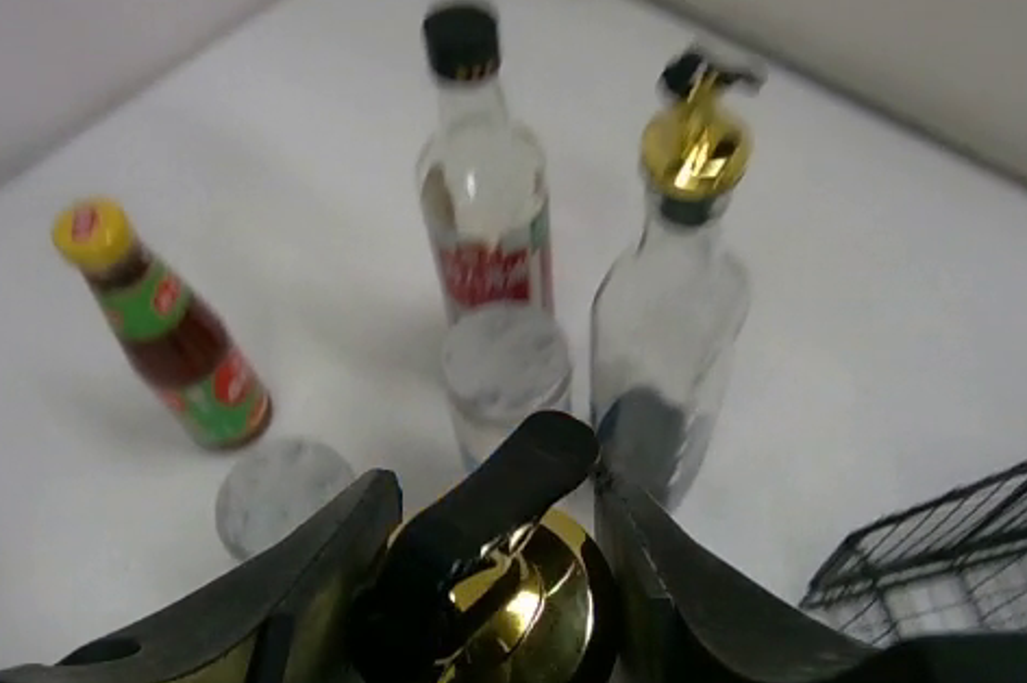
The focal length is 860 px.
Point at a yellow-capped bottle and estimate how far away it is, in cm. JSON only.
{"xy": [172, 336], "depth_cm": 42.4}
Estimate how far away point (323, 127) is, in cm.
66.3
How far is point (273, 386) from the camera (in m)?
0.55
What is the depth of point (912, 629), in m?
0.45
